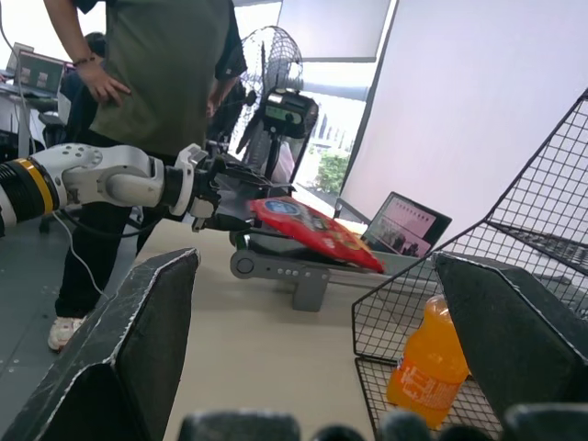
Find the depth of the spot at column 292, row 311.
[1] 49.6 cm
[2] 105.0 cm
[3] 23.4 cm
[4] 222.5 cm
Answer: [1]
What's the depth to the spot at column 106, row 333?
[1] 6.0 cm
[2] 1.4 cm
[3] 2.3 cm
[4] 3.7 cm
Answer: [1]
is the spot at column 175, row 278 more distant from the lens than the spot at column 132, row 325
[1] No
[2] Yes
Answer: [2]
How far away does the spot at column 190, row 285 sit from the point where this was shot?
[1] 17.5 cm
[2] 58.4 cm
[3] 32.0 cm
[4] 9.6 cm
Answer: [4]
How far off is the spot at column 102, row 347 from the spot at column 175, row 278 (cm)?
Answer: 2.6 cm
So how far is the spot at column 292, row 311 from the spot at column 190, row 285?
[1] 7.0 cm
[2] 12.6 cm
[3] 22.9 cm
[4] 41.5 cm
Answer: [4]
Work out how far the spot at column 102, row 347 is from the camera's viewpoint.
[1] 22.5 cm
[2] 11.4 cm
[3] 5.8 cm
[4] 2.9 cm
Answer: [3]
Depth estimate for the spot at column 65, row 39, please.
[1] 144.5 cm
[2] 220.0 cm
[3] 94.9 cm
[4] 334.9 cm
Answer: [3]
